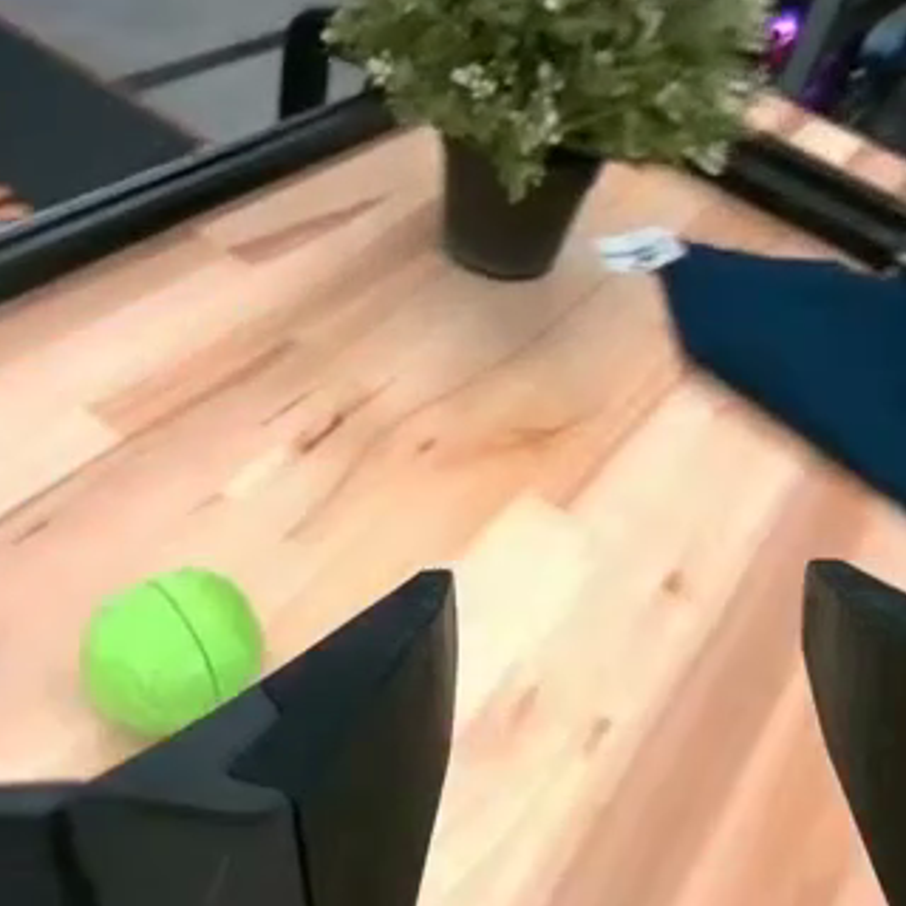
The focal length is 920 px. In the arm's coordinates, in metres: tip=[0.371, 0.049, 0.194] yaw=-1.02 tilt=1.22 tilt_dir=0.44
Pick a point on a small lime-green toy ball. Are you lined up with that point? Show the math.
Small lime-green toy ball: at (171, 652)
Where the gripper would land if lowered straight down: below the image
Gap right in the image ~ -0.075 m
Gap up in the image ~ 0.087 m
Image right, in the arm's axes = (cos(yaw), sin(yaw)) = (cos(-1.02), sin(-1.02)) = (0.523, -0.852)
Image up, in the arm's axes = (-sin(yaw), cos(yaw)) = (0.852, 0.523)
Move = gap right * image right + gap up * image up = -0.075 * (0.523, -0.852) + 0.087 * (0.852, 0.523) = (0.035, 0.109) m
New position = tip + move = (0.371, 0.049) + (0.035, 0.109) = (0.406, 0.158) m
Length of the move = sqrt(0.035**2 + 0.109**2) = 0.114 m
Lined up (within 0.02 m)? 0.114 >= 0.02, so no
